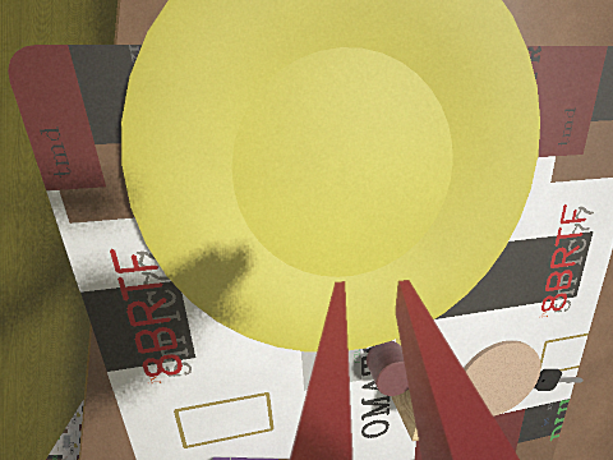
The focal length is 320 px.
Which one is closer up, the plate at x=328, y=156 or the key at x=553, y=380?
Comparing the plate at x=328, y=156 with the key at x=553, y=380, the nearer to the camera is the plate.
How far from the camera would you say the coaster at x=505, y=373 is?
The depth at the coaster at x=505, y=373 is 29.2 cm.
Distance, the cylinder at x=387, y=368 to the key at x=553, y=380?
Straight-line distance, the cylinder at x=387, y=368 to the key at x=553, y=380: 20.6 cm.
